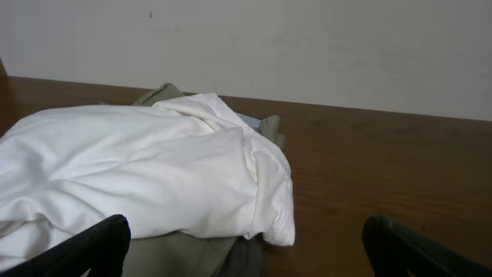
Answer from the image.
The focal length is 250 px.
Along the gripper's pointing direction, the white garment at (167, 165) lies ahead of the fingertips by 11 centimetres.
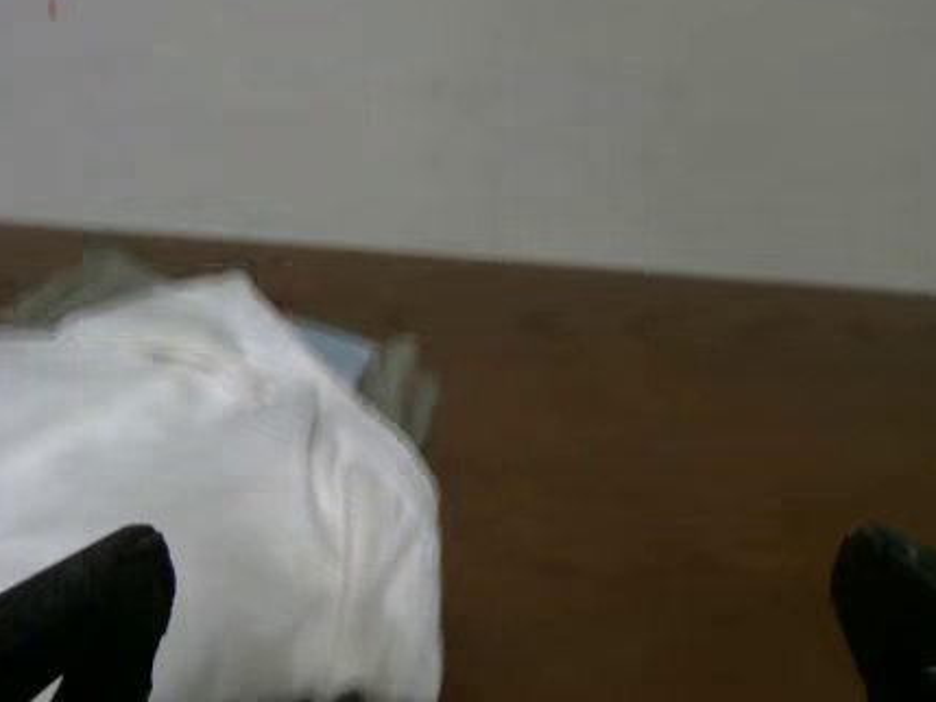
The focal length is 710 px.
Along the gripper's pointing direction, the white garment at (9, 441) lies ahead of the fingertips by 14 centimetres.
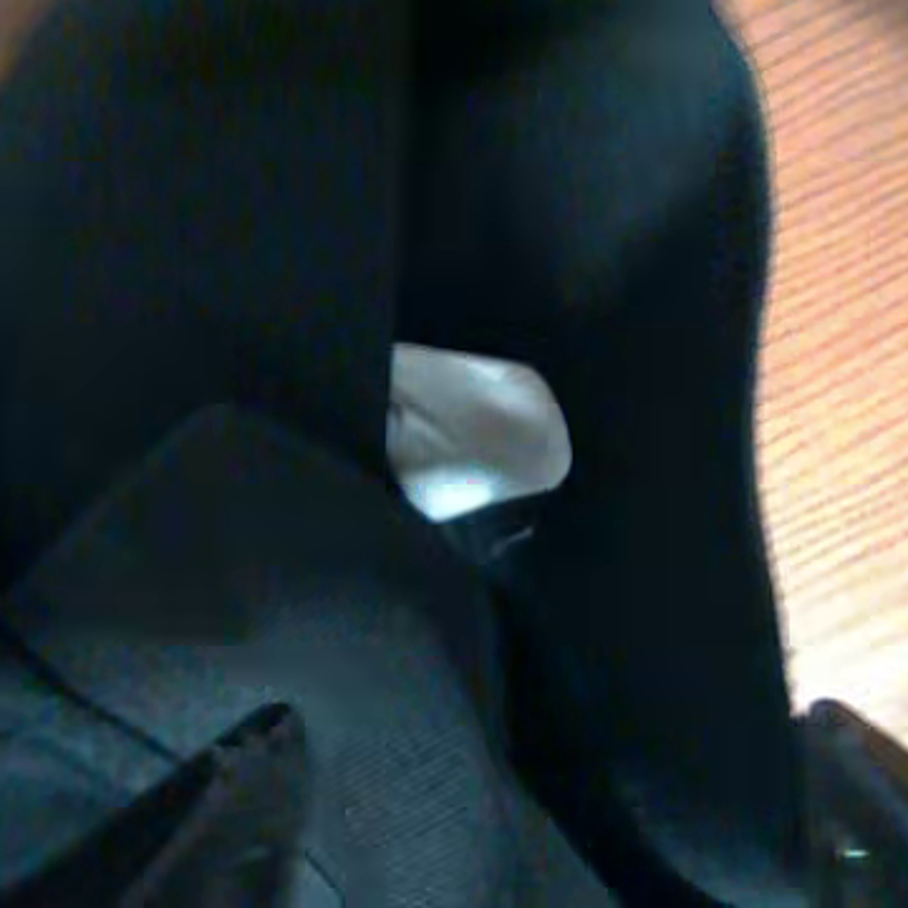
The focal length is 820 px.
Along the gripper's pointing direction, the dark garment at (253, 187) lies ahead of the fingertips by 8 centimetres.
